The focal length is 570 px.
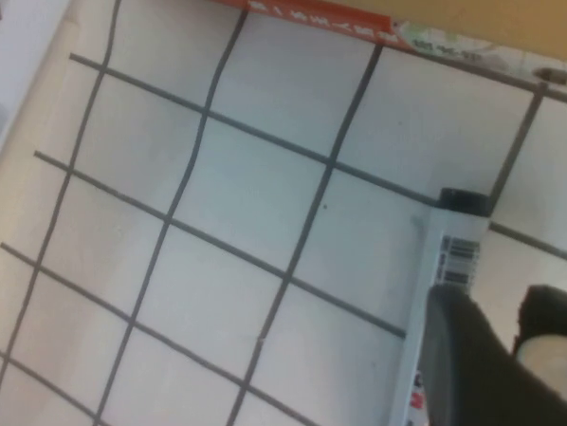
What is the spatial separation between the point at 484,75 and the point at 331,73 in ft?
0.149

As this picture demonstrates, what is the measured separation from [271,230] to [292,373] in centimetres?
4.7

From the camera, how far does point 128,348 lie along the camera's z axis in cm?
20.8

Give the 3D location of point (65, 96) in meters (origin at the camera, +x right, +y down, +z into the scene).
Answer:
(-0.083, -0.045, 0.220)

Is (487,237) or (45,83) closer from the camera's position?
(487,237)

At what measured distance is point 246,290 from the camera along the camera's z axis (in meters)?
0.192

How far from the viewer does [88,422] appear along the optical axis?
8.43 inches

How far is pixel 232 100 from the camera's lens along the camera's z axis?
195mm

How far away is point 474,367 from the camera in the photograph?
0.085 meters

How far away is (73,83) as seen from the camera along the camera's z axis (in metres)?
0.219

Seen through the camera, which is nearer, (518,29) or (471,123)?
(518,29)

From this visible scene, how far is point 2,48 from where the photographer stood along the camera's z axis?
18.2 cm

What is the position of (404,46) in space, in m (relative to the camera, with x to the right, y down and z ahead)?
(0.035, -0.049, 0.170)

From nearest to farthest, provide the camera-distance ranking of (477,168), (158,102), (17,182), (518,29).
(518,29), (477,168), (158,102), (17,182)

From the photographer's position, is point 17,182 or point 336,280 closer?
point 336,280

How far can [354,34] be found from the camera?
6.97 inches

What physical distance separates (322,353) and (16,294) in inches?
5.02

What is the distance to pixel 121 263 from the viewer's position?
0.210m

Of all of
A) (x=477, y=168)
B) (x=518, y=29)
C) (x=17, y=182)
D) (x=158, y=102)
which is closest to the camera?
(x=518, y=29)

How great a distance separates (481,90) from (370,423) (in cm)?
10.4

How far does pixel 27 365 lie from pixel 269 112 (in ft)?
0.455

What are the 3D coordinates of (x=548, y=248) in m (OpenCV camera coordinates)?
(0.073, 0.010, 0.160)

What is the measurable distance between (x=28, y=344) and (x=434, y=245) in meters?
0.161
